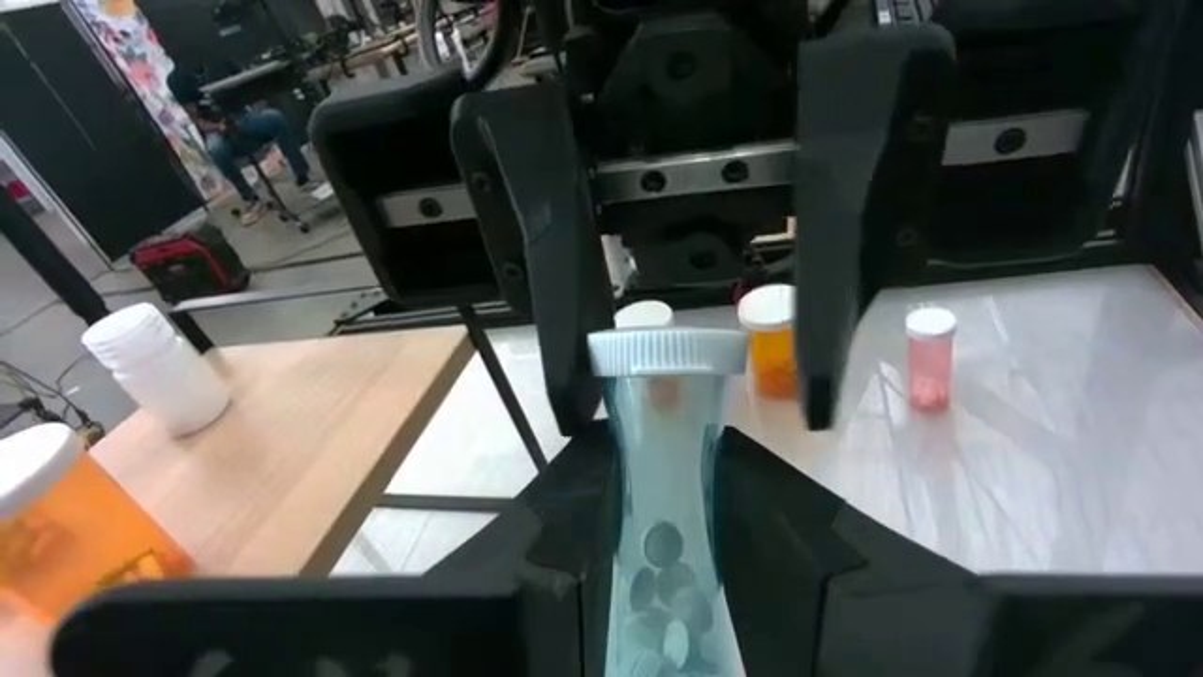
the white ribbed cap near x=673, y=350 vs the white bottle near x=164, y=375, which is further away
The white bottle.

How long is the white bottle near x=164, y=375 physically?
6.6 cm.

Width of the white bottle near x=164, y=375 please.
3.5 cm.

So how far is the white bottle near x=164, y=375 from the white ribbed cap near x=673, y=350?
29.2 cm.

